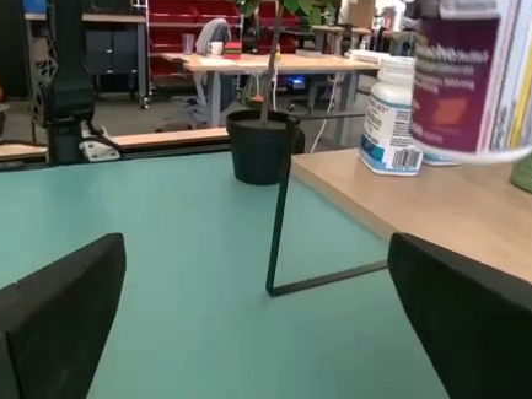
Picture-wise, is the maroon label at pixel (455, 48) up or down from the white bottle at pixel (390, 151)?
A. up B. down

A

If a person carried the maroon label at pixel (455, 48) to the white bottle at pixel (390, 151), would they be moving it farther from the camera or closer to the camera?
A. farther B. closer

A

